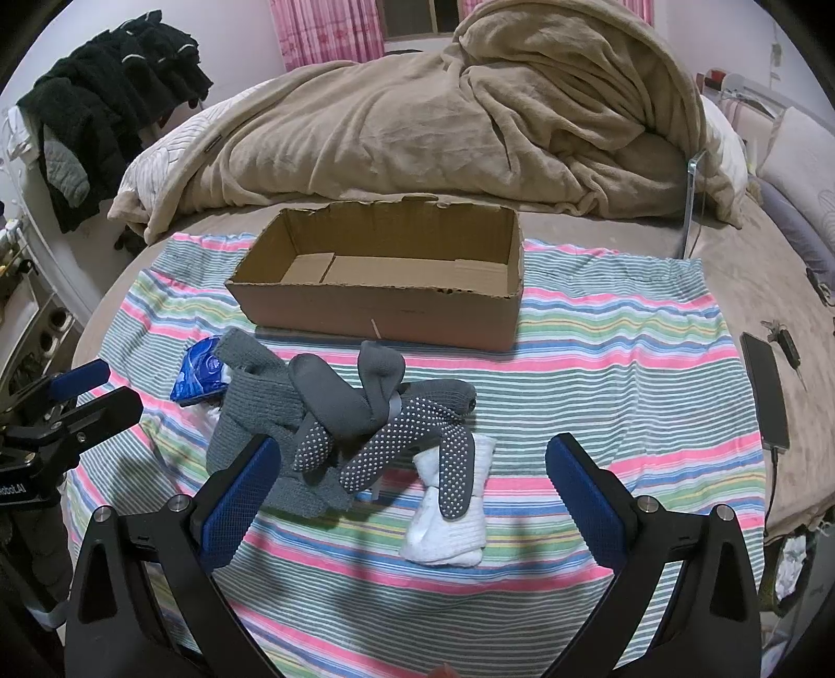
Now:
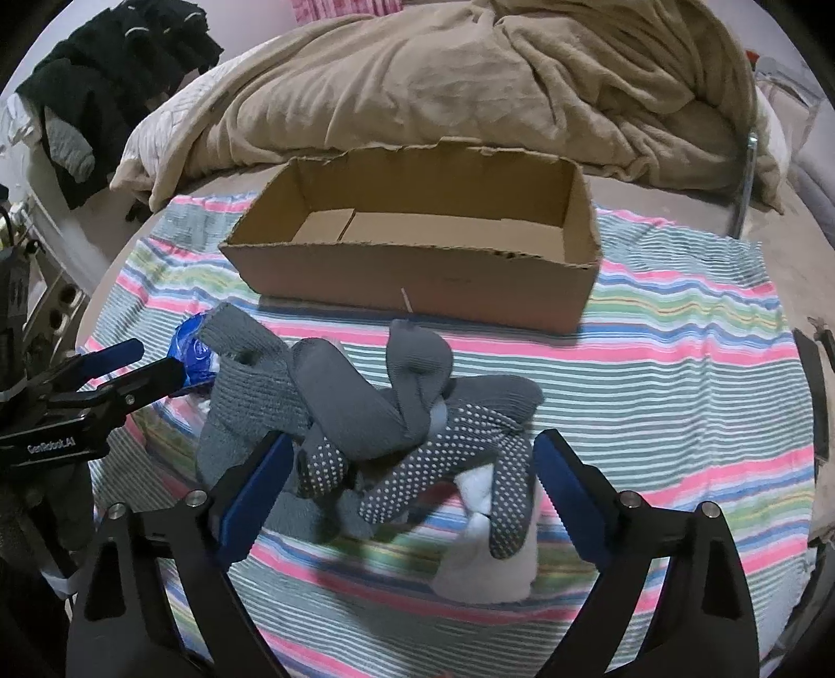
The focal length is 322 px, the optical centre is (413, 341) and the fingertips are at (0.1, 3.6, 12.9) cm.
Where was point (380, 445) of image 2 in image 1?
[355, 426]
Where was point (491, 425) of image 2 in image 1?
[435, 413]
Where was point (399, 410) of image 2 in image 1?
[368, 401]
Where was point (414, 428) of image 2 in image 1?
[378, 413]
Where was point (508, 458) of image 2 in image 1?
[450, 439]
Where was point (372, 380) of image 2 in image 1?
[349, 382]
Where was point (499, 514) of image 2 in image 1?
[446, 482]
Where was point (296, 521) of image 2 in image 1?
[290, 500]
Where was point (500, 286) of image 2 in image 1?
[445, 314]
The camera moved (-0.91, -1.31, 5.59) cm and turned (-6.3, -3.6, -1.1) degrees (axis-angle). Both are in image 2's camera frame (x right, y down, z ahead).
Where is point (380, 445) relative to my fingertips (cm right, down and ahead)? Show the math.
In image 1: (355, 426)
Lens distortion: small
Corrected for the turn = (355, 426) rotated by (6.3, 3.6, 1.1) degrees = (376, 388)
Disparity in y = 388 - 445 = -57 px
Pixels from centre = 388 - 341 = 47 px
Depth = (focal length * move down - pixels from centre * move ahead) / disparity = (322 * (-1.31) - 47 * 5.59) / (-57) = (-421.82 - 262.73) / (-57) = -684.55 / (-57) = 12.0 cm
Right of the camera = (x - centre x) * depth / focal length = (380 - 413) * 12.0 / 322 = -1.2 cm
Down from the camera = (y - centre y) * depth / focal length = (445 - 341) * 12.0 / 322 = 3.9 cm
Offset = (right, down, depth) - fingertips = (-1.2, 3.9, 12.0) - (0.1, 3.6, 12.9) = (-1.3, 0.3, -0.9) cm
Between the fingers? yes
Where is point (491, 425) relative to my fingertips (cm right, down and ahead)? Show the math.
In image 1: (435, 413)
Lens distortion: small
Corrected for the turn = (435, 413) rotated by (6.3, 3.6, 1.1) degrees = (454, 377)
Disparity in y = 377 - 425 = -48 px
Pixels from centre = 377 - 341 = 36 px
Depth = (focal length * move down - pixels from centre * move ahead) / disparity = (322 * (-1.31) - 36 * 5.59) / (-48) = (-421.82 - 201.24) / (-48) = -623.06 / (-48) = 13.0 cm
Right of the camera ~ 3.3 cm
Down from the camera ~ 3.5 cm
Offset = (right, down, depth) - fingertips = (3.3, 3.5, 13.0) - (0.1, 3.6, 12.9) = (3.2, -0.1, 0.1) cm
Between the fingers? maybe
